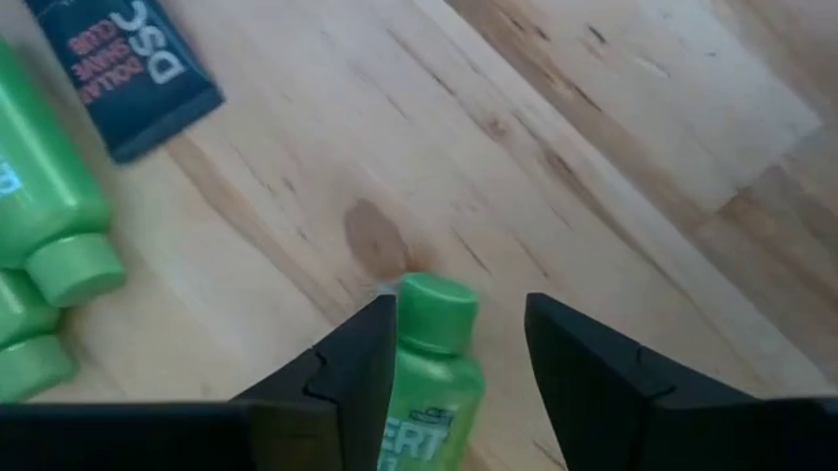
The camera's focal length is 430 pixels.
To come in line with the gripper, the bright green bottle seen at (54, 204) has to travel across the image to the right.
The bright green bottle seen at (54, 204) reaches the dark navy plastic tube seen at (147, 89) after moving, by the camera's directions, 2.5 cm right, 3.7 cm up and 0.5 cm forward.
